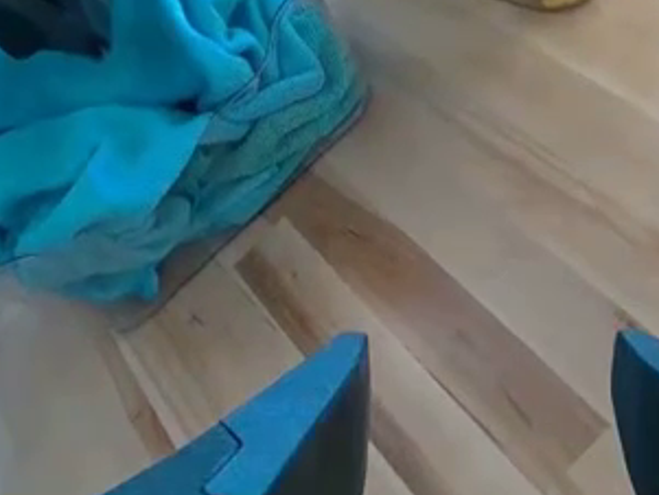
| distance from camera to the spot at (320,152) | 45.4 cm. |
| camera-to-spot at (364,36) distance | 48.8 cm. |
| deeper object, the spot at (452,261) vs the spot at (198,222) | The spot at (198,222). |
| dist the spot at (452,261) to the spot at (460,167) | 5.9 cm. |
| the spot at (397,64) distance to camera | 46.2 cm. |
| direct distance the spot at (198,222)–the spot at (421,58) | 17.4 cm. |
| the spot at (421,58) camera distance | 45.4 cm. |
